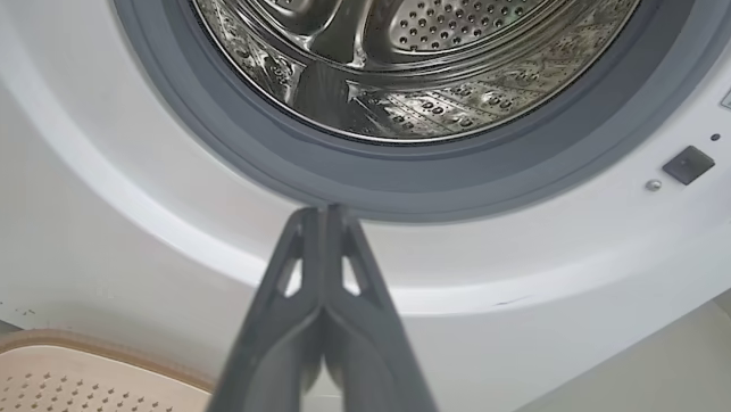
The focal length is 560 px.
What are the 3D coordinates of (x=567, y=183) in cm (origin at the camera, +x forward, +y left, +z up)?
(37.1, -13.2, 1.5)

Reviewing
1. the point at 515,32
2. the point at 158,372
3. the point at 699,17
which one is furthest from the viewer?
the point at 515,32

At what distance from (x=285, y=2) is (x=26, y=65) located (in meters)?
0.43

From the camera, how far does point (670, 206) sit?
37.6 cm

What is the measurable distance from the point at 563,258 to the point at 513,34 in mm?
407

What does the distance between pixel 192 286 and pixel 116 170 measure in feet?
0.36

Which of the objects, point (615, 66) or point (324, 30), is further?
point (324, 30)

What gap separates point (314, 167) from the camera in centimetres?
39.0

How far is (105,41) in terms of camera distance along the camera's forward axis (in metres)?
0.33

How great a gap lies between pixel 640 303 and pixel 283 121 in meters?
0.29

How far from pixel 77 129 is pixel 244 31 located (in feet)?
1.17

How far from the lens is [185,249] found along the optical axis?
413mm

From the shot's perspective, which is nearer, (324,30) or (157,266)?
(157,266)

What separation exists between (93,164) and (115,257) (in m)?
0.08

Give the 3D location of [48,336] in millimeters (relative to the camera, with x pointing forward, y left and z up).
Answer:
(401, 234, -96)

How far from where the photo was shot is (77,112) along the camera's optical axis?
36.1 centimetres

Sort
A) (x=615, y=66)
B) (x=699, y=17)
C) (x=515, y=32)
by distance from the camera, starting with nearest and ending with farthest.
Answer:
(x=699, y=17) → (x=615, y=66) → (x=515, y=32)

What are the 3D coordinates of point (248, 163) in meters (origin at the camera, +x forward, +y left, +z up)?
(0.377, 0.080, 0.030)

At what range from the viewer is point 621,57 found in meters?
0.36

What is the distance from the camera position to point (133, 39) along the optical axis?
32.2 cm

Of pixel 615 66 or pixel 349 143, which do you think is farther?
pixel 349 143

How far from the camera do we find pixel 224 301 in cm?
44.6

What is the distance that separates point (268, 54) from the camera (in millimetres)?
694
